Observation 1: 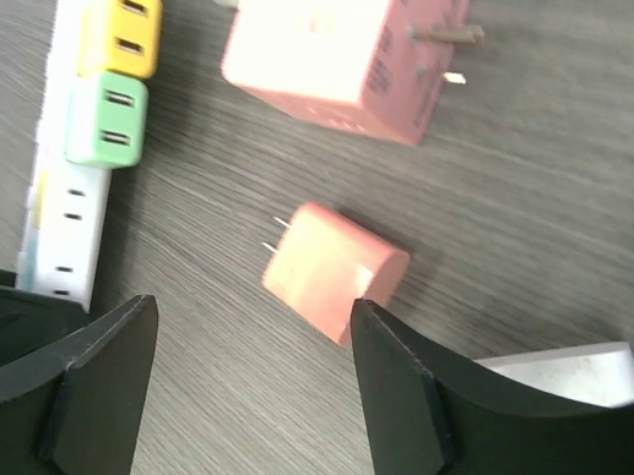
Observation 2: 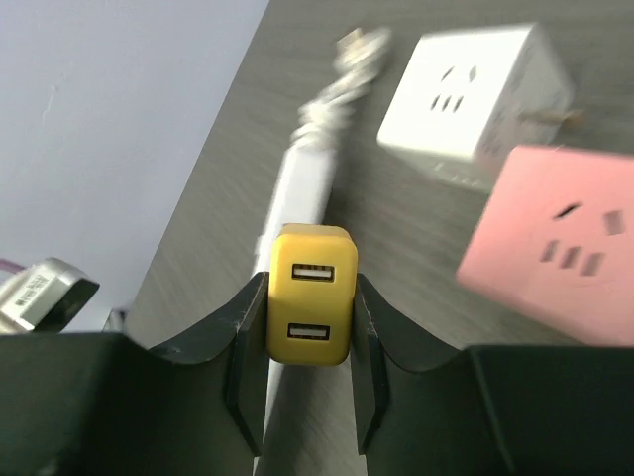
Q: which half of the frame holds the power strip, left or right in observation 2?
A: right
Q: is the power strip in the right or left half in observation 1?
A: left
